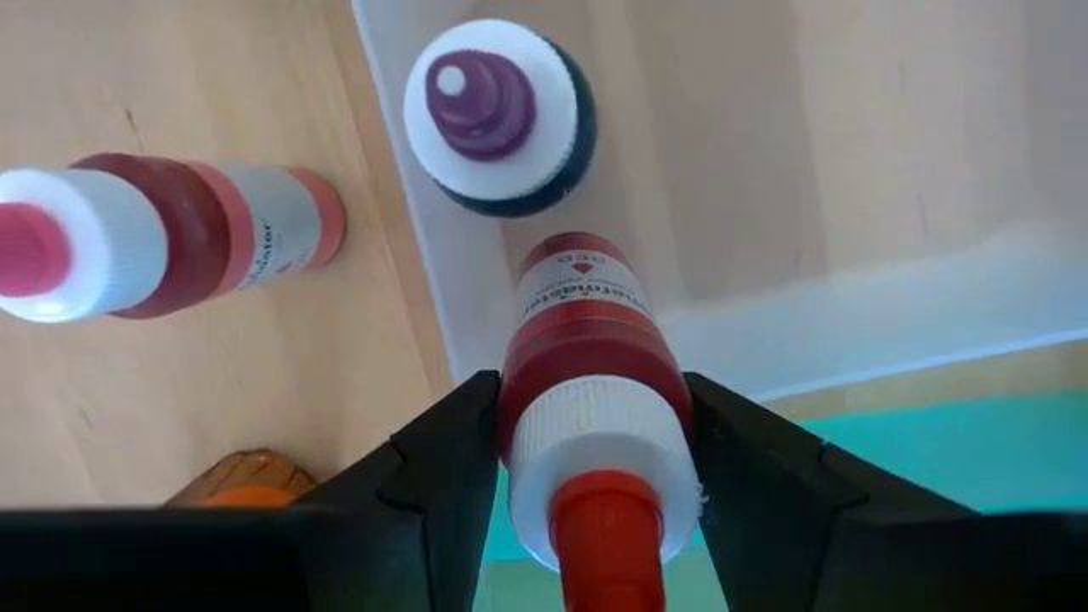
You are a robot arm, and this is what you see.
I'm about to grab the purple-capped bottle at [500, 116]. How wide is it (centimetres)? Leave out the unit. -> 3.1
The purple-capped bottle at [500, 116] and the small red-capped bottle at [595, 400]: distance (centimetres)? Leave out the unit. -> 4.3
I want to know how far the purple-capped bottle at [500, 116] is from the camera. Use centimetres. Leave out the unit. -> 8.0
